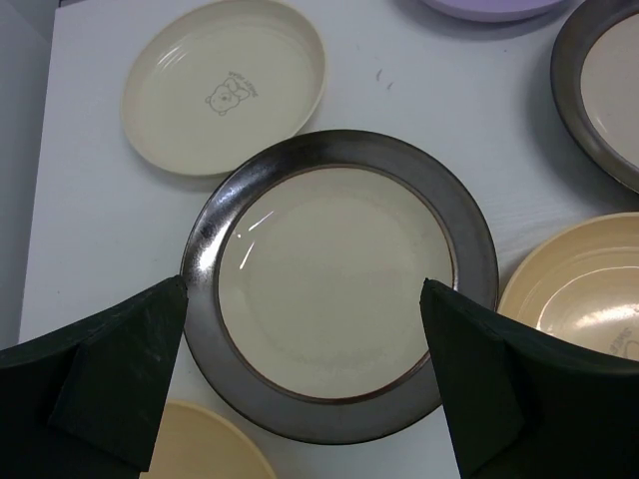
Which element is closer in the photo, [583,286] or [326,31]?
[583,286]

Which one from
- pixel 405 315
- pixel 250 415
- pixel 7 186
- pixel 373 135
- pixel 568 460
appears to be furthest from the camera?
pixel 7 186

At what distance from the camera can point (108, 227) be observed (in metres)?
0.35

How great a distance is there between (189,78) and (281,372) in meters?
0.29

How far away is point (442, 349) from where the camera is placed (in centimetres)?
12.2

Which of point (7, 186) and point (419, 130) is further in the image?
point (7, 186)

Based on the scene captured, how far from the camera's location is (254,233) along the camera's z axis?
319 mm

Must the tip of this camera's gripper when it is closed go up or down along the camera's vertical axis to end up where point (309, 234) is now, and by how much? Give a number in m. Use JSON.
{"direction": "up", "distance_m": 0.023}

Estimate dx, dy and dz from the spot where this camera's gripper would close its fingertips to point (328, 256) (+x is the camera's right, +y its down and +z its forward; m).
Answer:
(0.011, -0.005, 0.155)

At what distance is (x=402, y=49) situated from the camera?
360 mm

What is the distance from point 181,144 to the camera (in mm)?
358

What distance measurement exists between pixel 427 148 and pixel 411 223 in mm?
69

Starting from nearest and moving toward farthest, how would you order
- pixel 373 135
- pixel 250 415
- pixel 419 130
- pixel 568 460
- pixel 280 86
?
1. pixel 568 460
2. pixel 250 415
3. pixel 373 135
4. pixel 419 130
5. pixel 280 86

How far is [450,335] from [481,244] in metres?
0.17

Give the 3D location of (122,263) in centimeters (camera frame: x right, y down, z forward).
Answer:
(-17.2, 2.1, 33.3)

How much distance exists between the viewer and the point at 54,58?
1.440 feet

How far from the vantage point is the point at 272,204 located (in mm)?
319

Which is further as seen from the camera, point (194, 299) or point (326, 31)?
point (326, 31)

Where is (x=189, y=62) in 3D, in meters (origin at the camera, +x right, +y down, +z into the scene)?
(-0.135, -0.179, 0.391)

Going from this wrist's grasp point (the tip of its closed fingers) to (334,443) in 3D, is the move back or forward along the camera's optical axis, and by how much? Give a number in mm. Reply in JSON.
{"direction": "forward", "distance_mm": 85}

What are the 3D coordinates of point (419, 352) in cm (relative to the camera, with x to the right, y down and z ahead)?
(6.7, 7.8, 26.9)

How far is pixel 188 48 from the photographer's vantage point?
1.298 feet

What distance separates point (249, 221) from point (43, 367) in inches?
9.77

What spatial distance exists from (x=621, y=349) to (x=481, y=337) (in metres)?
0.22

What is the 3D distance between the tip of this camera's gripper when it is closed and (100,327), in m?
0.07

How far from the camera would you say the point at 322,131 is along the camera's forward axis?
0.31 meters

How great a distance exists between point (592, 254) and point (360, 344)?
0.17 meters
